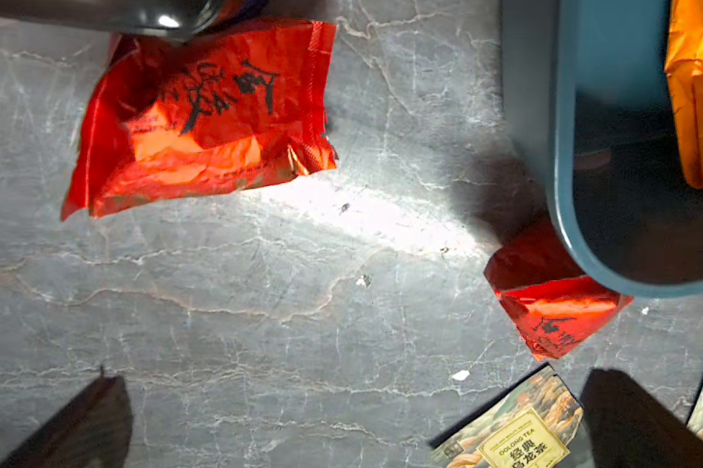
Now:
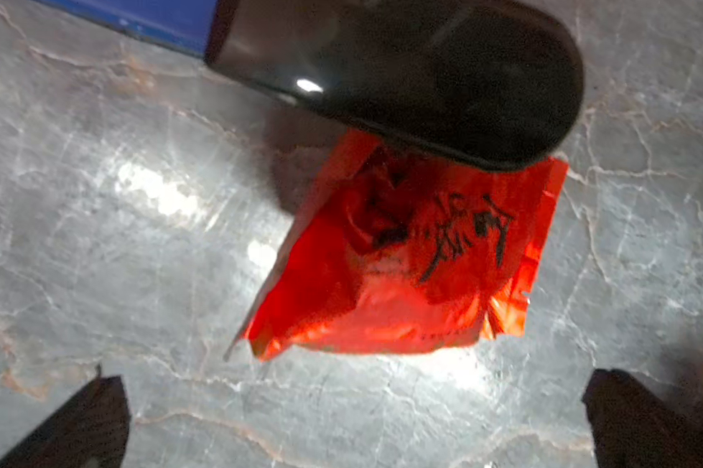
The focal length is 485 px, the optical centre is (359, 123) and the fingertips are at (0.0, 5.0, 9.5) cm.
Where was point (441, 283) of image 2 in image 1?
[210, 132]
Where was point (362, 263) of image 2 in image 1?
[127, 126]
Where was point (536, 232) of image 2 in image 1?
[314, 83]
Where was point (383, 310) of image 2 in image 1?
[162, 159]
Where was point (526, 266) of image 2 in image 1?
[312, 111]
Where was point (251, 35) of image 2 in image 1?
out of view
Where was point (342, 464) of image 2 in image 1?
[244, 302]
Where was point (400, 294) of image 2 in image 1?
[171, 145]
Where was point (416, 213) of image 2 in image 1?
[163, 82]
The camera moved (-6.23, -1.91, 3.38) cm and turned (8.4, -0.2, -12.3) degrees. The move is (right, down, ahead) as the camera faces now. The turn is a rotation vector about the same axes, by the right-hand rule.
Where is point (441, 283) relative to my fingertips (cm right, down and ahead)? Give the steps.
In image 1: (210, 132)
Lens distortion: small
Without the rotation = (210, 132) rotated by (-8.4, 0.2, 12.3) degrees = (204, 171)
Shift in x = 204 - 441 = -237 px
Pixels from centre = 204 - 359 = -155 px
Depth = (focal length * move right - pixels from centre * move ahead) / shift = (485 * (-6.23) - (-155) * 3.38) / (-237) = (-3021.55 - (-523.9)) / (-237) = -2497.65 / (-237) = 10.5 cm
Right of the camera ≈ 1.8 cm
Down from the camera ≈ 3.2 cm
Offset = (right, down, depth) - fingertips = (1.8, 3.2, 10.5) - (0.0, 5.0, 9.5) = (1.8, -1.8, 1.0) cm
Is that point where the fingertips would close? no
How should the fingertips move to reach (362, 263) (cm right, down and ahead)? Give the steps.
In image 1: (127, 126)
Lens distortion: small
Without the rotation = (127, 126) rotated by (-8.4, 0.2, 12.3) degrees = (125, 147)
Shift in x = 125 - 362 = -237 px
Pixels from centre = 125 - 359 = -234 px
Depth = (focal length * move right - pixels from centre * move ahead) / shift = (485 * (-6.23) - (-234) * 3.38) / (-237) = (-3021.55 - (-790.92)) / (-237) = -2230.63 / (-237) = 9.4 cm
Right of the camera ≈ 0.1 cm
Down from the camera ≈ 2.5 cm
Offset = (right, down, depth) - fingertips = (0.1, 2.5, 9.4) - (0.0, 5.0, 9.5) = (0.1, -2.5, -0.1) cm
Is that point where the fingertips would close? no
